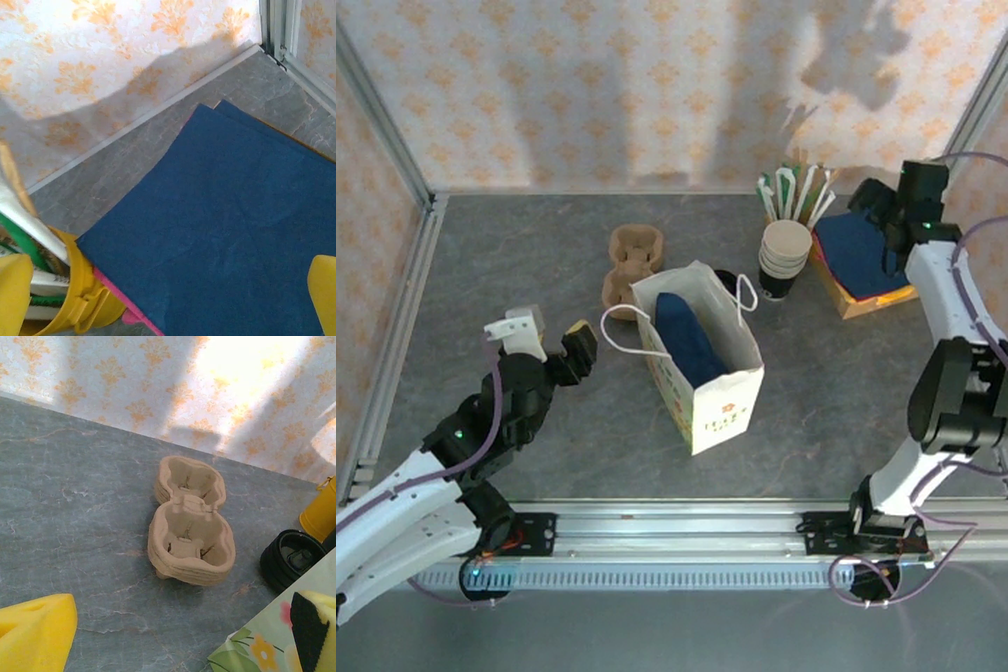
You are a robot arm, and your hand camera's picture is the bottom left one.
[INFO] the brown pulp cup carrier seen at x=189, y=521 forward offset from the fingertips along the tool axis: 258 mm
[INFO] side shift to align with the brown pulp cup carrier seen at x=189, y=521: 9 mm to the right
